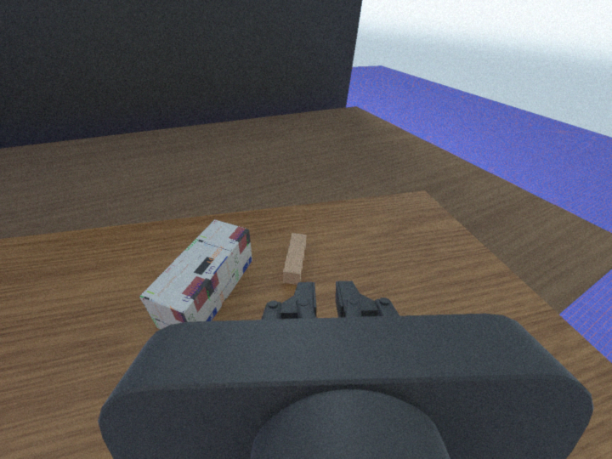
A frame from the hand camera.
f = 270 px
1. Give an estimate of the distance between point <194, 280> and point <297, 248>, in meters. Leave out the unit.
0.114
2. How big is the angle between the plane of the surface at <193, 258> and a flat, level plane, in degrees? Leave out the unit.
0
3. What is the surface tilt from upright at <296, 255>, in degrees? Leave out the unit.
90
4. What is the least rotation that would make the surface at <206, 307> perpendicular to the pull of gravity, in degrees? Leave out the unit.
90
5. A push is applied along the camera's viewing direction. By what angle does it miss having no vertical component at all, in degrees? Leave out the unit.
41
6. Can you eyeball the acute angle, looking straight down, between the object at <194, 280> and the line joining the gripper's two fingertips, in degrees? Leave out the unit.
70
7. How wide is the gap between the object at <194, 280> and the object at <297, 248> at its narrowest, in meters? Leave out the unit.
0.039
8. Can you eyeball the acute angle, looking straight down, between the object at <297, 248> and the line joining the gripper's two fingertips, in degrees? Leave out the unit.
83
